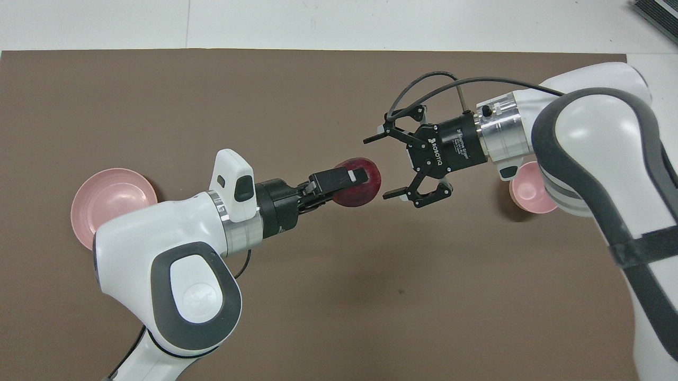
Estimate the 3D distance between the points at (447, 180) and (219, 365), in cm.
68.8
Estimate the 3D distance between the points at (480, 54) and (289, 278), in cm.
74.0
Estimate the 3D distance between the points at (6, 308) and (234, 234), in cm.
77.0
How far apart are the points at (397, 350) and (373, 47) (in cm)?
74.6
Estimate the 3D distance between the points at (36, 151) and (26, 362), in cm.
48.9
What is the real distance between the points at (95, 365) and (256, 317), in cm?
36.9
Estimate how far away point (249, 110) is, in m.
0.906
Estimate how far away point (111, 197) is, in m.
0.859
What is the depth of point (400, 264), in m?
0.859
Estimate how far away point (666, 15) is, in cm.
91.0
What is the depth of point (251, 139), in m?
0.892
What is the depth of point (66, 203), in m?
0.860
